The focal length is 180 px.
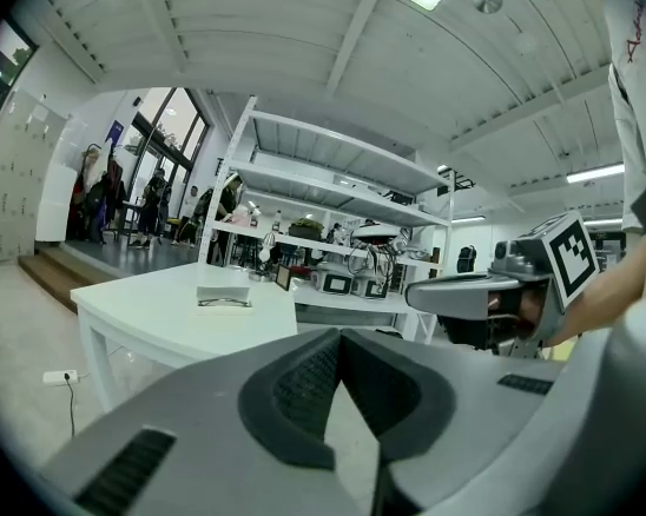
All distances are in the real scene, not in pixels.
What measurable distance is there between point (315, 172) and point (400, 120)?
335.1cm

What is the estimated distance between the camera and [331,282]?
1395 millimetres

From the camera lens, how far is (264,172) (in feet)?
3.406

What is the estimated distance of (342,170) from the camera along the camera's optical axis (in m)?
1.735

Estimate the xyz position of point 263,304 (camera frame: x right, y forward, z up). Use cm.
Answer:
(-21.0, 61.3, -16.6)

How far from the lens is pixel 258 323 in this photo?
46.2 centimetres

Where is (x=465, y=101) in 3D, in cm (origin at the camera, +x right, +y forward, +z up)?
(159.7, 118.0, 173.8)

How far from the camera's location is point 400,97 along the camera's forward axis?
1.462 meters

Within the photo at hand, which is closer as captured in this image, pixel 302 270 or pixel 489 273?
pixel 489 273

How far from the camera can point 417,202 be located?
193.4 cm

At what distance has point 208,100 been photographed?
3638mm

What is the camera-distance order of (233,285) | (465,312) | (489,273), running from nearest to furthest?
(465,312) < (489,273) < (233,285)

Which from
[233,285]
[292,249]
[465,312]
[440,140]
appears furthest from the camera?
[292,249]

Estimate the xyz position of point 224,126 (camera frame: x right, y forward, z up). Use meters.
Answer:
(-4.032, 5.474, 5.084)

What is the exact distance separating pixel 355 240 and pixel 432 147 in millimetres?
2001

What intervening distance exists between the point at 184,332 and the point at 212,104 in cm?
704.5

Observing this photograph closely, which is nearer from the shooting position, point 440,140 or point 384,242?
point 384,242

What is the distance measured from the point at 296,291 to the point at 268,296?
1.977 ft

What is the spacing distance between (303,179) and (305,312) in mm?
1312

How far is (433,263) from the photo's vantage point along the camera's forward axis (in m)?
1.386

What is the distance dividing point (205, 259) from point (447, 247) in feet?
6.354

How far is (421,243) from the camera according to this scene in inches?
73.10

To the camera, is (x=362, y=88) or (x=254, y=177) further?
(x=362, y=88)
